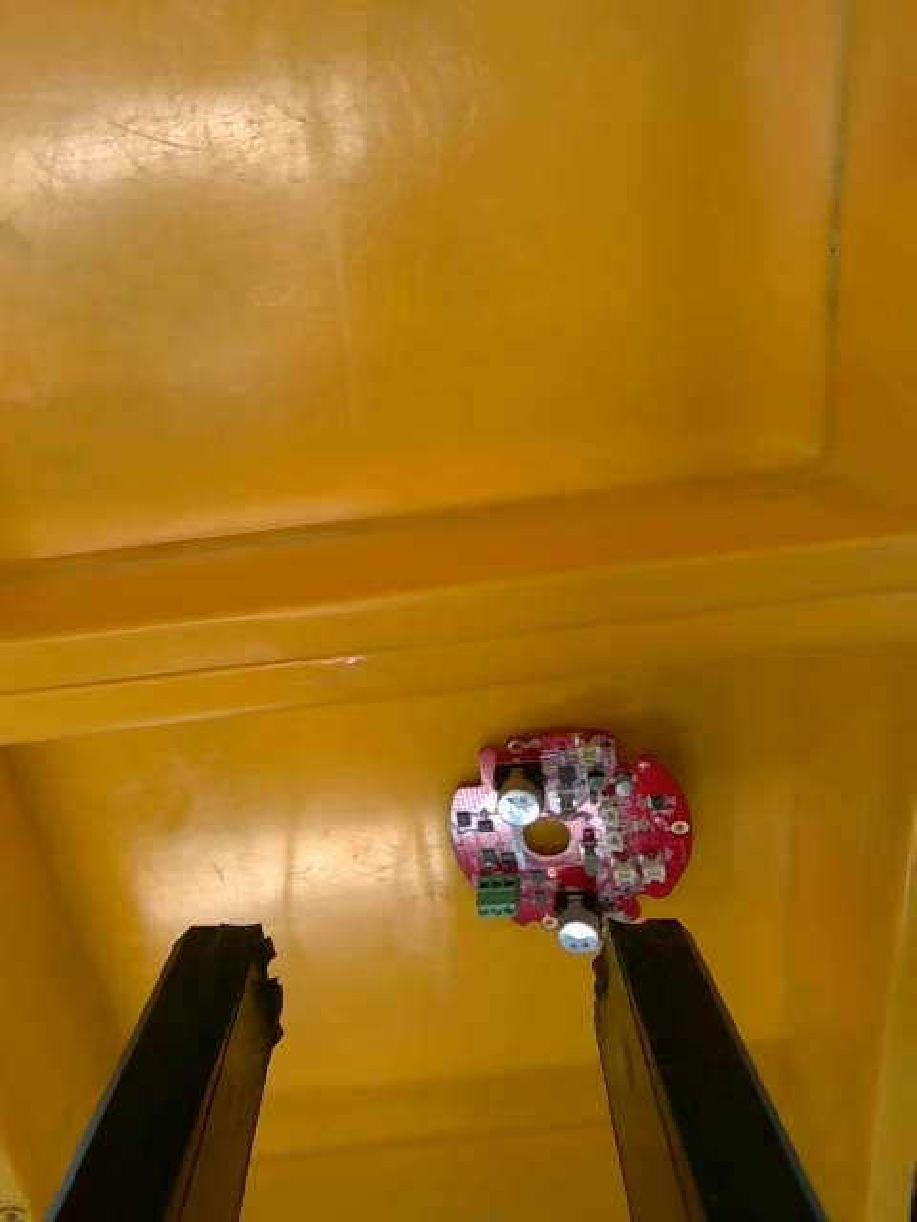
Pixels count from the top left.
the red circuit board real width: 90 mm
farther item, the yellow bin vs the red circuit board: the red circuit board
